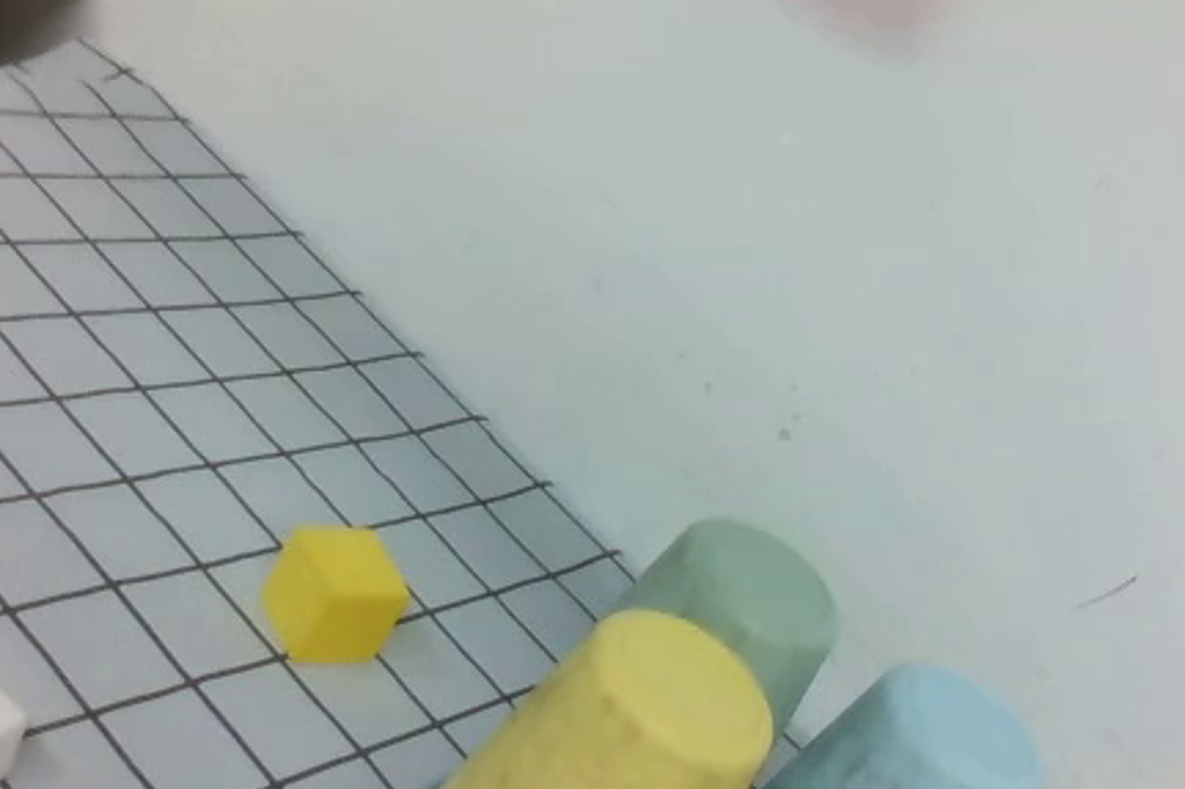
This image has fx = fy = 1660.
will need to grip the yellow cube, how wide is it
About 4.9 centimeters
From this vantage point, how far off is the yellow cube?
About 51.8 centimeters
